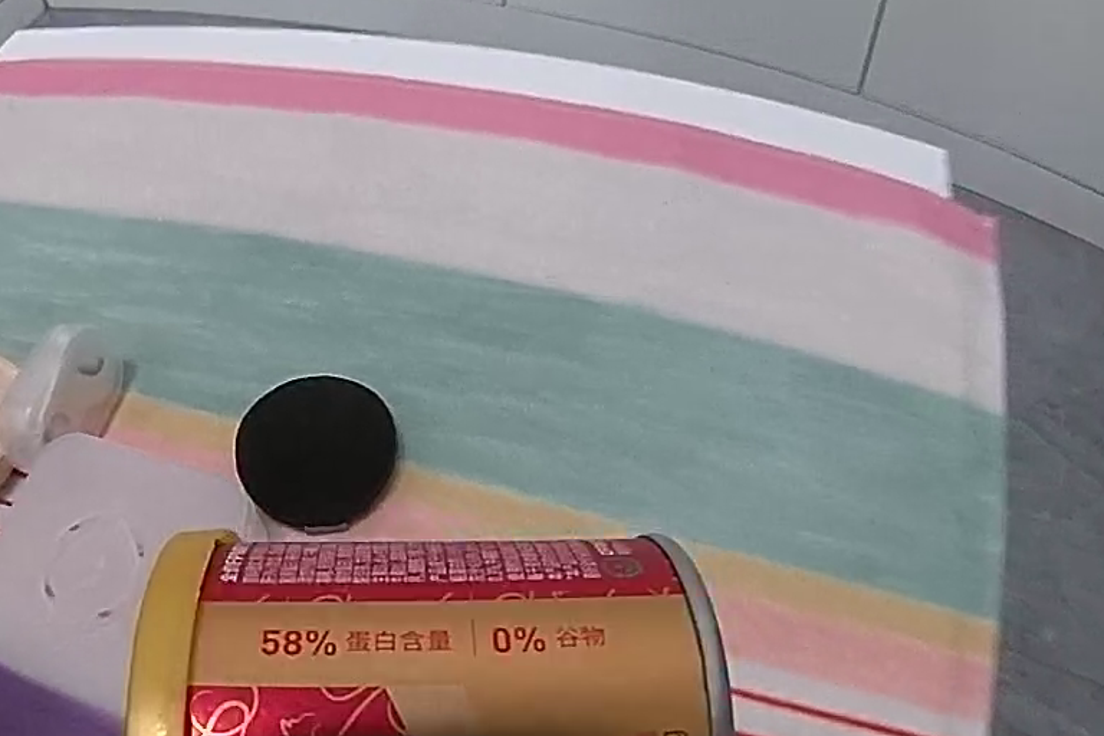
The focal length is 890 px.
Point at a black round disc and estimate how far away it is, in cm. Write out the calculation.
Position in the image: (319, 437)
Opposite edges: (235, 453), (397, 453)
Apparent size = 397 − 235 = 162 px
True size ≈ 5.4 cm
Depth = focal length × true size / apparent size = 890 × 5.4 / 162 = 29.7 cm
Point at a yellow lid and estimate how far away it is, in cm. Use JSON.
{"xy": [176, 580], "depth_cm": 9.7}
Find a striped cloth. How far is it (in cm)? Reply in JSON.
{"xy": [615, 321], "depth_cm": 30.9}
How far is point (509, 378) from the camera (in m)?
0.301
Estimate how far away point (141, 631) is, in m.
0.092
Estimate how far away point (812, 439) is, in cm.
27.9
